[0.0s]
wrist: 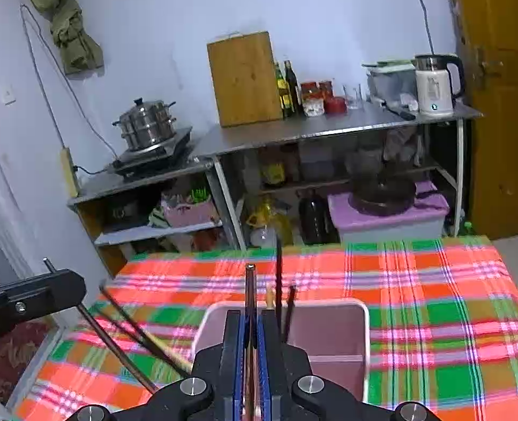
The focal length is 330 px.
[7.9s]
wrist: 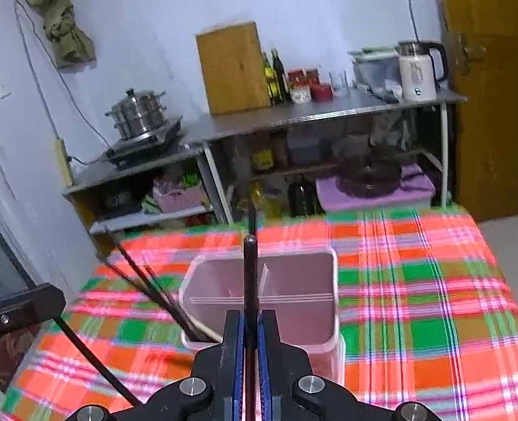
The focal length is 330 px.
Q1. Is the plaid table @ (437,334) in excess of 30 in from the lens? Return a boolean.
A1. false

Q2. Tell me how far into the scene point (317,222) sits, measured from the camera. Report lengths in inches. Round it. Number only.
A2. 24

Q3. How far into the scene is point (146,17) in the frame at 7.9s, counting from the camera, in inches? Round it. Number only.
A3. 57

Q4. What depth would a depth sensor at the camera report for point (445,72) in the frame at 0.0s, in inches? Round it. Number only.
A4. 40

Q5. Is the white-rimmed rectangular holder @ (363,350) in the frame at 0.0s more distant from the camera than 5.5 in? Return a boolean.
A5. true

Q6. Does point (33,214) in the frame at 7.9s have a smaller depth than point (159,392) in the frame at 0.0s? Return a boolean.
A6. false

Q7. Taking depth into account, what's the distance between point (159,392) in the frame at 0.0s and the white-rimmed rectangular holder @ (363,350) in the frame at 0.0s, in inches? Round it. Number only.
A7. 8

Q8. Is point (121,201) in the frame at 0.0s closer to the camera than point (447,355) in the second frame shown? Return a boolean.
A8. false

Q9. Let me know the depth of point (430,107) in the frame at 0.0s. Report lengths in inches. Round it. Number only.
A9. 44

